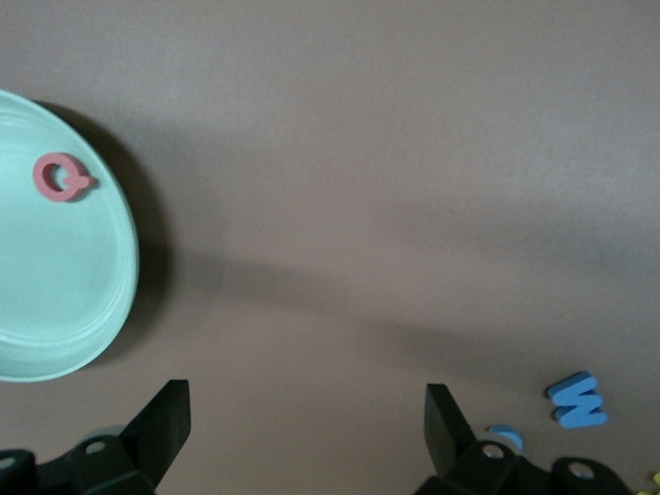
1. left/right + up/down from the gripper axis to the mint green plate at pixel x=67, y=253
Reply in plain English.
In the end effector's frame, pointing the fingers straight at the mint green plate at pixel x=67, y=253 calls for a shift of 17.8 cm to the left and 5.1 cm up.
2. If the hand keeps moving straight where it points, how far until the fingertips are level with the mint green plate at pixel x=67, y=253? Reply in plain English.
Measured along the approach axis, the fingertips are short of the mint green plate at pixel x=67, y=253 by 12.1 cm.
